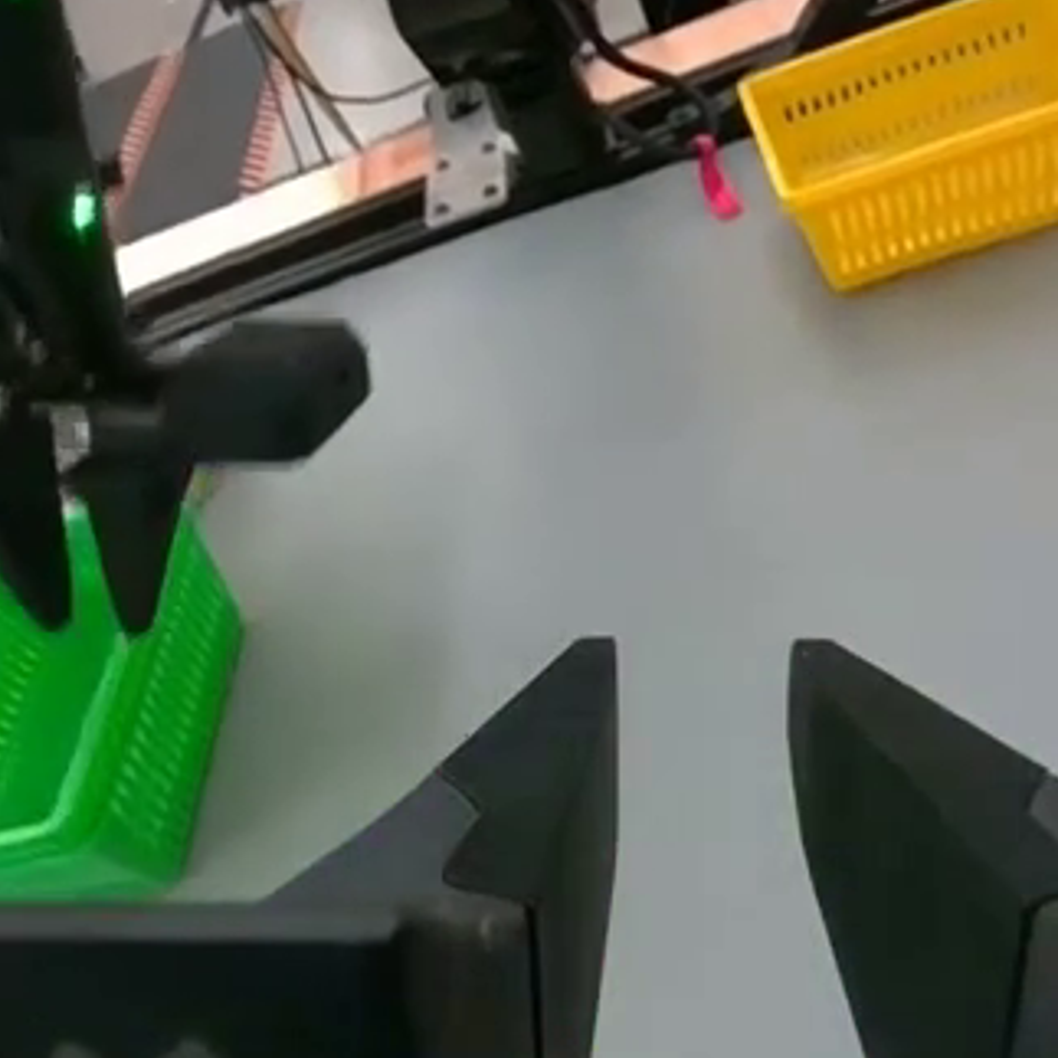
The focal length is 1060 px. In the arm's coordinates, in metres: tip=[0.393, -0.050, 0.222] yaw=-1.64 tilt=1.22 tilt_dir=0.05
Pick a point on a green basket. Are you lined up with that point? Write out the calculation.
Green basket: pixel (21, 777)
Going straight down, the gripper lands: below the picture
Gap right in the picture ≈ -0.333 m
Gap up in the picture ≈ 0.181 m
Picture right, in the arm's axes = (cos(yaw), sin(yaw)) = (cos(-1.64), sin(-1.64)) = (-0.069, -0.998)
Picture up, in the arm's axes = (-sin(yaw), cos(yaw)) = (0.998, -0.069)
Move = gap right * picture right + gap up * picture up = -0.333 * (-0.069, -0.998) + 0.181 * (0.998, -0.069) = (0.204, 0.320) m
Goal = tip + move = (0.393, -0.050) + (0.204, 0.320) = (0.597, 0.270) m
Length of the move = sqrt(0.204^2 + 0.320^2) = 0.379 m
Lined up (within 0.02 m)? 0.379 >= 0.02, so no
